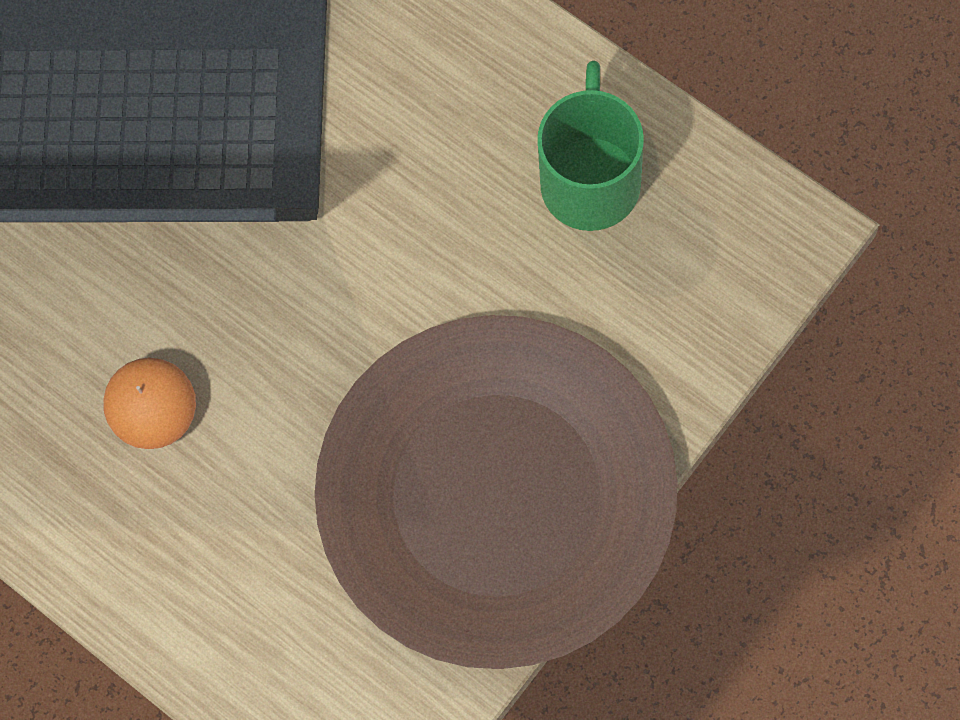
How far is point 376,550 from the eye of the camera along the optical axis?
4.804 feet

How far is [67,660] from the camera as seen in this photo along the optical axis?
7.108 ft

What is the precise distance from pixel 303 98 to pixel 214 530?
32.7cm

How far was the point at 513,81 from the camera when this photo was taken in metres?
1.574

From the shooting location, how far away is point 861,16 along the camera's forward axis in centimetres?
233.0

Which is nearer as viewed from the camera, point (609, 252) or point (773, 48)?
point (609, 252)

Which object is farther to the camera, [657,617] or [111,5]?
[657,617]

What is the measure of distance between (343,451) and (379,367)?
0.064 metres

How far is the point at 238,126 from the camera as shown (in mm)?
1560

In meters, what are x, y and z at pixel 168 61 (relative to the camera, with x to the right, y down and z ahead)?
(-0.231, -0.222, 1.578)

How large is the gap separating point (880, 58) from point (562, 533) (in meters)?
1.030

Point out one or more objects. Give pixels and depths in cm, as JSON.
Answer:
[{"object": "plate", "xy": [496, 492], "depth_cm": 147.9}]

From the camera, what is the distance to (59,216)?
134.6cm

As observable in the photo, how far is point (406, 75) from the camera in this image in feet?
5.182

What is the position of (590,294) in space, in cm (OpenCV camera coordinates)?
(7.9, -4.7, 152.2)

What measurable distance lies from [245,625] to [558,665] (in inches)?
28.63

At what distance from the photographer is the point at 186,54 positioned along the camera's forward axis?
1.579 meters

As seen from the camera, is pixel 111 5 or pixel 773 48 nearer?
pixel 111 5
